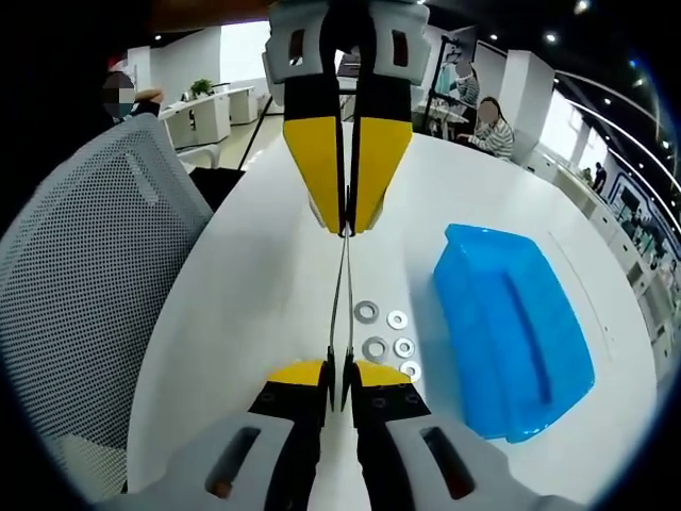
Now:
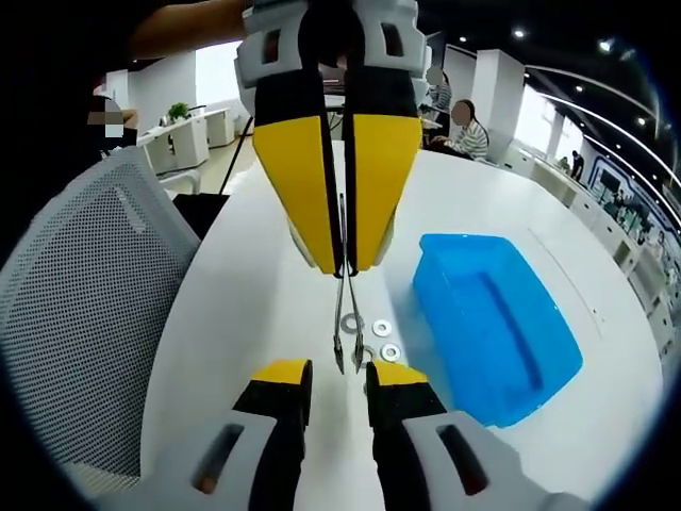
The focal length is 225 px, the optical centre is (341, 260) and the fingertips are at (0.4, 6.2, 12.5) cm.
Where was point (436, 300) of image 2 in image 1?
[456, 296]
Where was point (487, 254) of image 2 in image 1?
[511, 253]
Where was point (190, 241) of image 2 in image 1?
[203, 212]
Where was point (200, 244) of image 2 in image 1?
[212, 216]
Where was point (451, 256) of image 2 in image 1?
[476, 249]
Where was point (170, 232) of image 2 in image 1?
[183, 204]
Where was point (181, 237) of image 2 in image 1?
[194, 209]
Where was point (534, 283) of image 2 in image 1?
[556, 289]
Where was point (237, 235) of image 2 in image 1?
[252, 209]
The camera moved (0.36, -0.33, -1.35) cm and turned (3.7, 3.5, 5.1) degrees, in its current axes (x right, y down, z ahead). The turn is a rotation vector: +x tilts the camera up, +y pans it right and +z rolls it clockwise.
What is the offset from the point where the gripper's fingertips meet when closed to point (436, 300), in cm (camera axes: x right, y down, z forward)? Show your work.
Same point in image 1: (456, 296)
Lens distortion: too large to triangulate
Estimated depth ≈ 16.6 cm
Right of the camera ≈ 7.6 cm
Down from the camera ≈ 3.2 cm
Offset = (right, down, depth) − fingertips = (7.6, 3.2, 16.6) − (0.4, 6.2, 12.5) = (7.2, -3.0, 4.1) cm
Between the fingers? no
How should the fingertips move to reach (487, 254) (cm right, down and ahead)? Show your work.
Same point in image 1: (511, 253)
Lens distortion: too large to triangulate
Estimated depth ≈ 21.0 cm
Right of the camera ≈ 16.1 cm
Down from the camera ≈ -0.6 cm
Offset = (right, down, depth) − fingertips = (16.1, -0.6, 21.0) − (0.4, 6.2, 12.5) = (15.7, -6.8, 8.5) cm
Between the fingers? no
